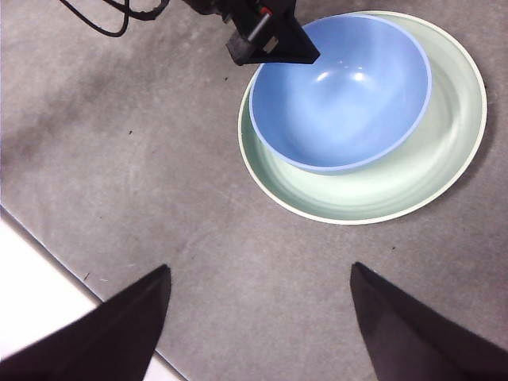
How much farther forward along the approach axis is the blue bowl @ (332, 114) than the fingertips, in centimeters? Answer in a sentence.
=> In the pointing direction, the distance still to close between the jaws and the blue bowl @ (332, 114) is 23.2 cm.
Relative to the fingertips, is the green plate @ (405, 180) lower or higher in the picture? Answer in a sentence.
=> In the picture, the green plate @ (405, 180) appears higher than the fingertips.
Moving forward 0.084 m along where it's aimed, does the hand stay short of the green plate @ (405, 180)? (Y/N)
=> Y
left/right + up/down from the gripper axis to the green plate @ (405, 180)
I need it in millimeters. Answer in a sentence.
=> To line the gripper up with the green plate @ (405, 180) in its own frame, it should move 117 mm right and 27 mm down.
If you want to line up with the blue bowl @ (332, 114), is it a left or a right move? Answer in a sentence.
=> With respect to the fingers, the blue bowl @ (332, 114) is located on the right.
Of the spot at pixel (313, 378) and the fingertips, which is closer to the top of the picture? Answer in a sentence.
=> The fingertips are closer to the top edge than the spot at pixel (313, 378).
